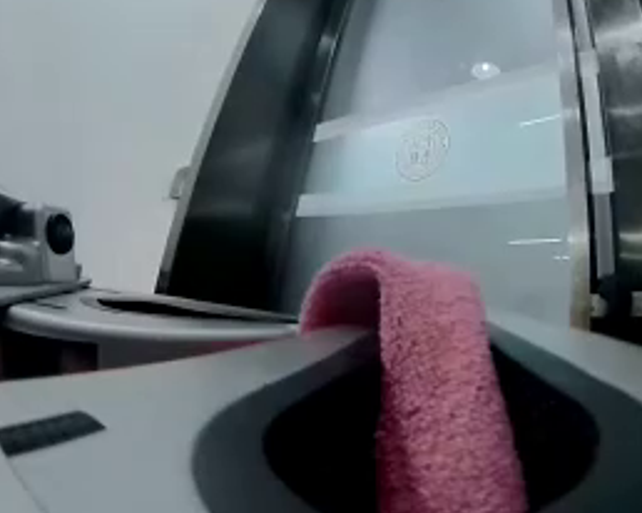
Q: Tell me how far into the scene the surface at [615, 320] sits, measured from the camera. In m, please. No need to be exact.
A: The camera is 0.32 meters from the surface at [615, 320].
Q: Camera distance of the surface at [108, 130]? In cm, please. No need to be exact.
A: 299 centimeters, roughly.
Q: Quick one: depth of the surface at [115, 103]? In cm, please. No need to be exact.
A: I'd say 305 centimeters.
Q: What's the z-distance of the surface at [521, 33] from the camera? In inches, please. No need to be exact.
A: Its depth is about 20 inches.
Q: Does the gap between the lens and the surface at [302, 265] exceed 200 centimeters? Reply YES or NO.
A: NO
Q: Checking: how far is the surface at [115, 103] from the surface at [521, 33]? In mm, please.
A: My estimate is 3416 millimeters.
